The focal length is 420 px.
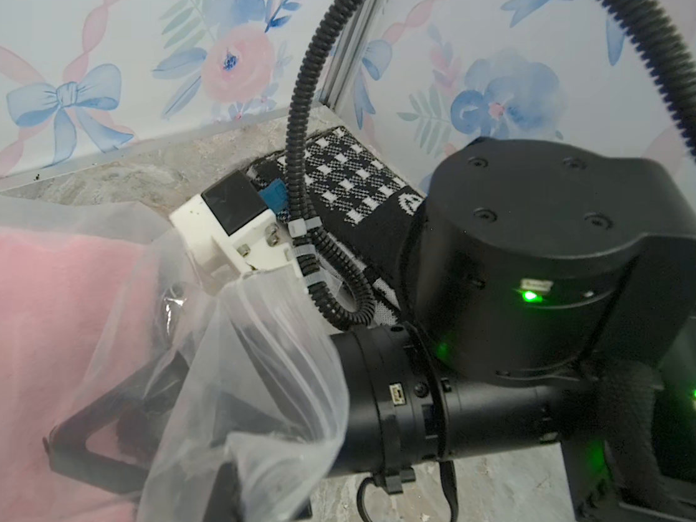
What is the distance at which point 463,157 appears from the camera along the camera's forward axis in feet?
0.517

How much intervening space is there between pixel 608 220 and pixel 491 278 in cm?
3.4

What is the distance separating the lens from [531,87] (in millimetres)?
656

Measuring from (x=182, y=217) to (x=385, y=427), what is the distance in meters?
0.130

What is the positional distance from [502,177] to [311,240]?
0.328ft

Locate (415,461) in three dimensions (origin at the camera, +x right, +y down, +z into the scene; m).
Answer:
(0.024, 0.074, 0.182)

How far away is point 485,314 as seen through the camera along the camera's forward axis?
152 millimetres

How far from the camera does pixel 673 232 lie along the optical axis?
13.9 cm

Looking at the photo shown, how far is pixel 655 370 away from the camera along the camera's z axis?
0.170 meters

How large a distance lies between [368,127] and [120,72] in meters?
0.483

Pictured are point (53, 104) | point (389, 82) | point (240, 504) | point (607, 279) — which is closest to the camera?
point (240, 504)

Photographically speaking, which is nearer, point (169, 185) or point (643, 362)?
point (643, 362)

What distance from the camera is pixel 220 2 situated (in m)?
0.532

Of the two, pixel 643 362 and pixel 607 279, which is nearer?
pixel 607 279

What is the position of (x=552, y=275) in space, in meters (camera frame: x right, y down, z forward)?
(0.054, 0.003, 0.136)

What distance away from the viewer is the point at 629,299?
15.1 centimetres

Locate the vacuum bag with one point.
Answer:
(254, 352)

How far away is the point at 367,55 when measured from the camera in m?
0.784
